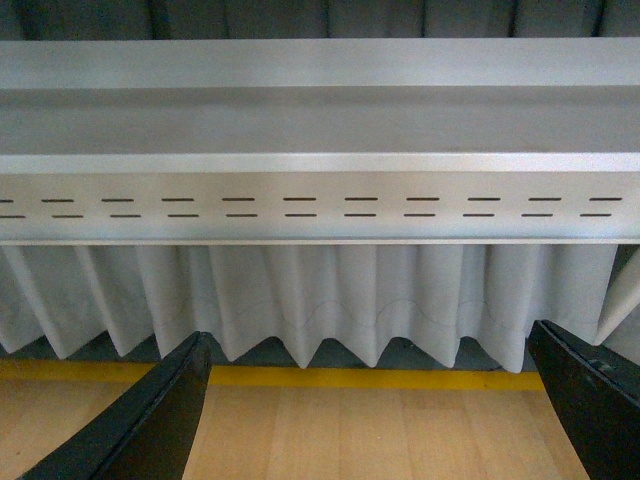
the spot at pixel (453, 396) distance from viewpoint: 30 in
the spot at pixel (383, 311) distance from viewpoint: 32 in
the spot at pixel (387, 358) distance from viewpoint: 33 in
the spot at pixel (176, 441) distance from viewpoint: 3 in
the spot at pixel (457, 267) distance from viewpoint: 27 in
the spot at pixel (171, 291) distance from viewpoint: 30 in
